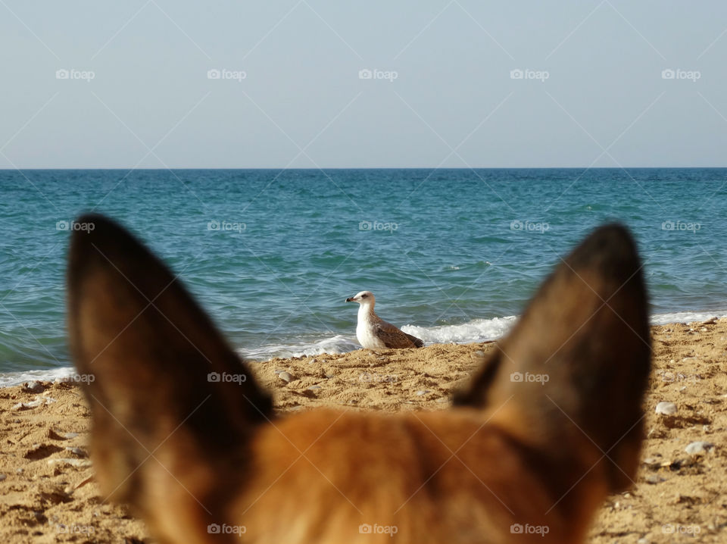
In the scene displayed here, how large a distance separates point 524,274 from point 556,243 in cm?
649

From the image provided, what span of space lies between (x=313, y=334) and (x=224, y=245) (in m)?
10.9

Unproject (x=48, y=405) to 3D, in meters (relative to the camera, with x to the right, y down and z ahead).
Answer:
(-3.17, 1.35, 6.97)

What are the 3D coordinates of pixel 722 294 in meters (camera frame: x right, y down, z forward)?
(8.21, 0.51, 15.84)

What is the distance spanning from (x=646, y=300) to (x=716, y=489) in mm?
4069

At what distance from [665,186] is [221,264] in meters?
63.0

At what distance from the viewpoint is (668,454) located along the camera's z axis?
5.03 metres

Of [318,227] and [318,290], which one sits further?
[318,227]

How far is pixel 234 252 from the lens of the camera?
20.3m

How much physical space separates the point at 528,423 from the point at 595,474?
0.12 meters

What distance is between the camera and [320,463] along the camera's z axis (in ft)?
2.74

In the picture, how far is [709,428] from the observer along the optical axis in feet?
18.4

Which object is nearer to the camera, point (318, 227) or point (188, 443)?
point (188, 443)

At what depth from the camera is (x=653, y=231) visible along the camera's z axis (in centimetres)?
2677

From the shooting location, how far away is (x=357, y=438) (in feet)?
2.84

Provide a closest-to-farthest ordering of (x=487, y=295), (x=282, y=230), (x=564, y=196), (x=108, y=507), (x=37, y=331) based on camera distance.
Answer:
(x=108, y=507) < (x=37, y=331) < (x=487, y=295) < (x=282, y=230) < (x=564, y=196)

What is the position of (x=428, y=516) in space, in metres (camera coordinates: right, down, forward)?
(0.08, 0.28, 0.80)

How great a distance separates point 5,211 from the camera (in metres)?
33.8

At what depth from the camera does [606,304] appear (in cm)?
105

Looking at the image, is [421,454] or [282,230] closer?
[421,454]

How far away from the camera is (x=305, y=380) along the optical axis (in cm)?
786

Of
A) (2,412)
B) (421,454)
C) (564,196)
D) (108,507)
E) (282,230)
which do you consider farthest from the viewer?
(564,196)

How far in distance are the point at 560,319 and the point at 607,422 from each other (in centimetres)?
17
